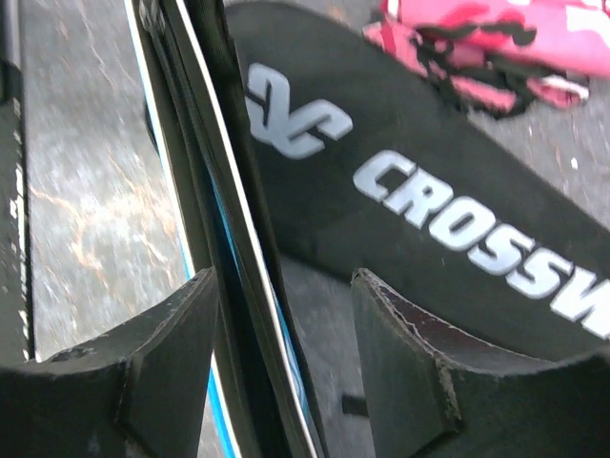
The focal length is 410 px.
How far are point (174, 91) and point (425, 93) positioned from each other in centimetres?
31.4

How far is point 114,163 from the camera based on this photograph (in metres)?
0.404

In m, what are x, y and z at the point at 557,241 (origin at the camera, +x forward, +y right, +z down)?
(0.394, 0.237, 0.012)

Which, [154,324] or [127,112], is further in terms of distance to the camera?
[127,112]

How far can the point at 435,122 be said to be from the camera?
1.310 feet

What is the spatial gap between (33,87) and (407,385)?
0.479 metres

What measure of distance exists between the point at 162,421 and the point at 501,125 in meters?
0.441

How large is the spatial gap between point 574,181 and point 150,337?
462 mm

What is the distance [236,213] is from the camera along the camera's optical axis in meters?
0.165

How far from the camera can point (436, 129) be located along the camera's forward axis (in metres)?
0.399

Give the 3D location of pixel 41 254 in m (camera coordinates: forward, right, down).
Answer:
(0.387, -0.255, 0.024)

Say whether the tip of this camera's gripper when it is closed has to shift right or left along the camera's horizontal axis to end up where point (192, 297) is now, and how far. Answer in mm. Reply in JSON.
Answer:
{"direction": "left", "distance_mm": 23}

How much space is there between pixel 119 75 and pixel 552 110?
0.449 meters

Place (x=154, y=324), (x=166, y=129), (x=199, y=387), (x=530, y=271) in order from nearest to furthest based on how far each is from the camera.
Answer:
(x=154, y=324)
(x=199, y=387)
(x=166, y=129)
(x=530, y=271)

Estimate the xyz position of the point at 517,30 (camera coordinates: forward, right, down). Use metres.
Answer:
(0.389, 0.197, -0.185)

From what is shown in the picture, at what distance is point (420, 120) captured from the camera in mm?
398

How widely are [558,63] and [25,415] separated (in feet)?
1.580

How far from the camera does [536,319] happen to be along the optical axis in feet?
1.276

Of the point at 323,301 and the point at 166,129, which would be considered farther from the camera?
the point at 323,301

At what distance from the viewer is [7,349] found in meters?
0.372

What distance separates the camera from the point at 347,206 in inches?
15.48

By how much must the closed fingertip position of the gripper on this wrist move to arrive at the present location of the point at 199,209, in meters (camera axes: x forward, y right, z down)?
(0.016, -0.035, -0.025)

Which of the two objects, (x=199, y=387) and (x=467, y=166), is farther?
(x=467, y=166)

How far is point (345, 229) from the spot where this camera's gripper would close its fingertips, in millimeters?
250

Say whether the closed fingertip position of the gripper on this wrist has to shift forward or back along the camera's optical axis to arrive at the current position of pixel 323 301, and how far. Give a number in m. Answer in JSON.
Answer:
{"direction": "forward", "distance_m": 0.246}

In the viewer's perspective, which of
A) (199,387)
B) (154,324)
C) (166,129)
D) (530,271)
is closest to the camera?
(154,324)

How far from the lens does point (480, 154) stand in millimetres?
400
